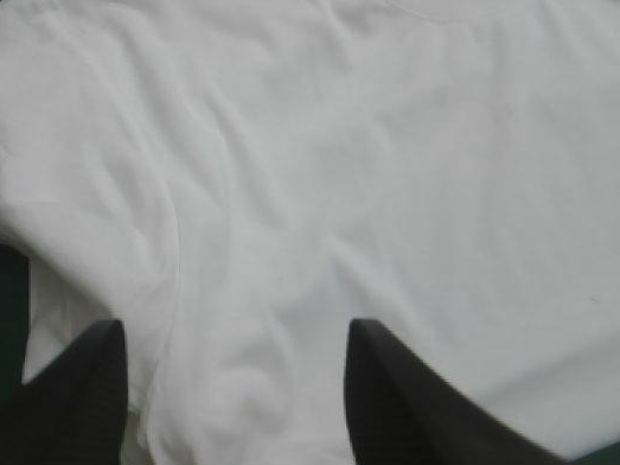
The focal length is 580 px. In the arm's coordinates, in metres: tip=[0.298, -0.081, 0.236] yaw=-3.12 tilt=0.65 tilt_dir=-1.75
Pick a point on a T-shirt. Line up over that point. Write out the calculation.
T-shirt: pixel (336, 165)
Spot straight below the gripper: (195, 368)
Error right in the picture: about 0.074 m
Error up in the picture: about 0.098 m
Picture right, in the arm's axes = (cos(yaw), sin(yaw)) = (cos(-3.12), sin(-3.12)) = (-1.000, -0.022)
Picture up, in the arm's axes = (-sin(yaw), cos(yaw)) = (0.022, -1.000)
Move = error right * picture right + error up * picture up = 0.074 * (-1.000, -0.022) + 0.098 * (0.022, -1.000) = (-0.072, -0.100) m
New position = tip + move = (0.298, -0.081) + (-0.072, -0.100) = (0.226, -0.181) m
Distance to move = sqrt((-0.072)^2 + (-0.100)^2) = 0.123 m
Lined up already (within 0.02 m)? 0.123 >= 0.02, so no
